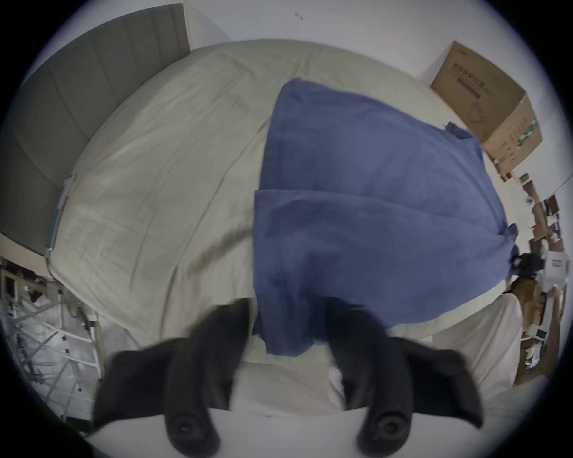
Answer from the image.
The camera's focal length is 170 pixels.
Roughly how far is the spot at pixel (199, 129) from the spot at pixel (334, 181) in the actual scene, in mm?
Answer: Straight line: 192 mm.
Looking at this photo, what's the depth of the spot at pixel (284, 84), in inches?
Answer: It's 9.5 in away.
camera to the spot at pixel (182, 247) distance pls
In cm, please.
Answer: It's about 13.3 cm away.
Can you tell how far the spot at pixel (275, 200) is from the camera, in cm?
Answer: I'd say 16.7 cm.
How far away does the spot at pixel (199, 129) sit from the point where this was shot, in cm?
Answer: It's about 18.6 cm away.
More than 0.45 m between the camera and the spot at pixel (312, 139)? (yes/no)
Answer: No.
